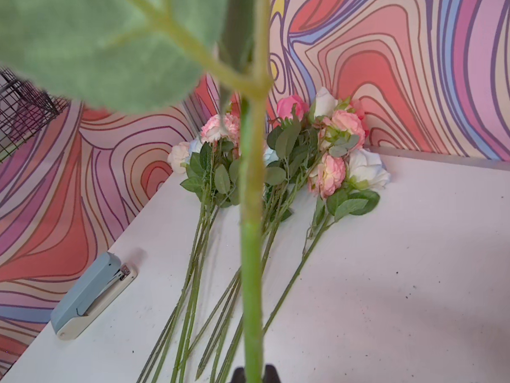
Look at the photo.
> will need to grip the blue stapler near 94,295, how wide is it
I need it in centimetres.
Close to 6 cm.
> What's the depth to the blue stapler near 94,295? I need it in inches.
19 in from the camera.
